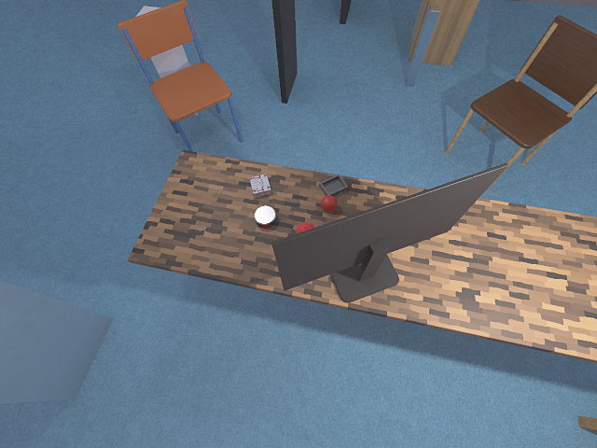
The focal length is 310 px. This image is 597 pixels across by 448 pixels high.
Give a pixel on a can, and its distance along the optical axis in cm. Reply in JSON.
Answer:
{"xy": [265, 217], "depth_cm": 118.8}

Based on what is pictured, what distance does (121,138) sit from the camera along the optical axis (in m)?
2.494

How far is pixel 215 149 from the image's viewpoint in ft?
7.919

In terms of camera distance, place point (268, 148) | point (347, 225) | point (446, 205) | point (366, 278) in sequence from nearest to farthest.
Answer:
1. point (347, 225)
2. point (446, 205)
3. point (366, 278)
4. point (268, 148)

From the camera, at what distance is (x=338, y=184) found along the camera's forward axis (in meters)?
1.285

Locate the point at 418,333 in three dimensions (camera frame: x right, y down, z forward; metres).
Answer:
(0.678, 0.620, 1.758)

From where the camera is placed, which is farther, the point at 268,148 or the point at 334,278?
the point at 268,148

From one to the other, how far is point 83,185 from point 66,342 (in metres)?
1.241

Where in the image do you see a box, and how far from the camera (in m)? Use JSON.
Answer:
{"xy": [260, 185], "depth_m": 1.262}

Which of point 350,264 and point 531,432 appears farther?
point 531,432

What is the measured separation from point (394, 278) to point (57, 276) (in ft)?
6.792

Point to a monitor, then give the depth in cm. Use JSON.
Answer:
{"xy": [375, 237], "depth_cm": 82.8}

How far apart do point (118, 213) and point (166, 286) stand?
68.3 cm

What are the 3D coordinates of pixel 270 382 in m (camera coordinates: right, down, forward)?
(-0.153, 0.848, 1.667)

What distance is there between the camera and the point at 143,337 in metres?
1.790

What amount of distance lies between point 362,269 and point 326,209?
0.297m

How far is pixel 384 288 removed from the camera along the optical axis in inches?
42.32

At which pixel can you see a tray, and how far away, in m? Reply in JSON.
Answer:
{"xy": [333, 186], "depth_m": 1.282}

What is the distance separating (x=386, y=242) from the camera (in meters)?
0.861

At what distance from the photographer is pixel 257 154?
2.381 metres

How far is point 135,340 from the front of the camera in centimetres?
178.5
